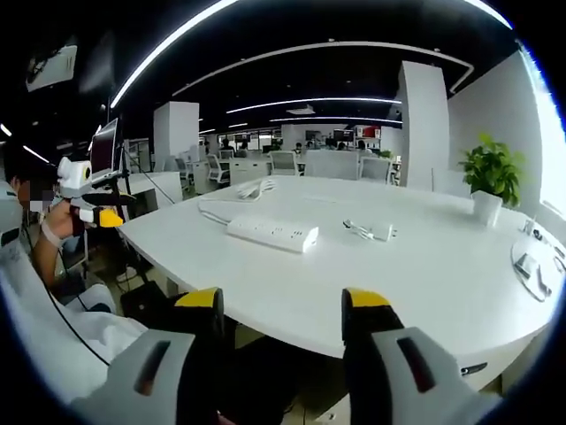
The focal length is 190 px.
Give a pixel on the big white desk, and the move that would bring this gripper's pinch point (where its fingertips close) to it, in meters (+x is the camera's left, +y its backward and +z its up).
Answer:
(424, 283), offset (-0.234, -0.105, -0.071)

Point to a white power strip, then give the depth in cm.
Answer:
(272, 234), 39.2 cm

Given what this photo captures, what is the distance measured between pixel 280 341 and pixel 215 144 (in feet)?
19.083

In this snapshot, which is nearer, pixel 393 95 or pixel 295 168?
pixel 295 168

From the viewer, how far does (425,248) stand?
336mm

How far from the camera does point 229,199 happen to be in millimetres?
747

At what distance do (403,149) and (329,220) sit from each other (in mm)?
2945

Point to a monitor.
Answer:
(102,146)

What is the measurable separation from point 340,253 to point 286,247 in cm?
11.0

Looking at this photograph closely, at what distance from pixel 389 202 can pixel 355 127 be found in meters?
4.986

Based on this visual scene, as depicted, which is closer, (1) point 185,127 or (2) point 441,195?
(2) point 441,195

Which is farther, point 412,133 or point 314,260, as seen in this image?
point 412,133

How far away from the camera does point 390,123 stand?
14.176 feet

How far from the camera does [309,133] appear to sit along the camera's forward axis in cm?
495.3

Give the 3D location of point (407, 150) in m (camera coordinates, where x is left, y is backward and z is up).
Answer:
(-1.936, -2.316, 0.920)

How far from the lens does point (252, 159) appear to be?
3.212 meters

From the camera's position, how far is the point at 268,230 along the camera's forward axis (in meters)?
0.404

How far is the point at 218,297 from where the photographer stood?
0.098m

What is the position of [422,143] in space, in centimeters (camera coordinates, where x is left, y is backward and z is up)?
(-205.7, -204.3, 97.7)

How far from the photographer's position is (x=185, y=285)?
0.264m

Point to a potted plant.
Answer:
(488,181)
